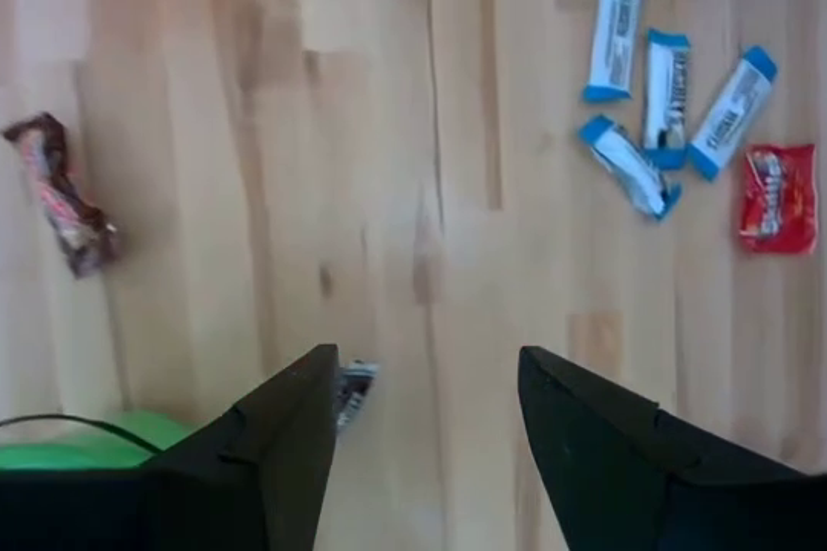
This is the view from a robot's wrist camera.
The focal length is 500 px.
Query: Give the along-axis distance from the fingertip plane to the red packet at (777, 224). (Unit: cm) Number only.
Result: 25.6
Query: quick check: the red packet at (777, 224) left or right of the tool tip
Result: right
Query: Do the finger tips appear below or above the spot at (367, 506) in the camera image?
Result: Above.
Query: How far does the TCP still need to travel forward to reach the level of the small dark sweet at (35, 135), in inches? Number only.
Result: 8.1
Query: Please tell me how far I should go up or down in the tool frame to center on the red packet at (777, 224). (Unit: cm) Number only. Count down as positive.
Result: 2.9
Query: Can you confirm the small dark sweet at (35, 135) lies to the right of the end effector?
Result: No.
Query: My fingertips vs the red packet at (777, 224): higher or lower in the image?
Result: Lower.
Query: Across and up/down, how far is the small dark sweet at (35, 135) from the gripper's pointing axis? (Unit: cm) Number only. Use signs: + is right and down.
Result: [-21.8, -3.7]
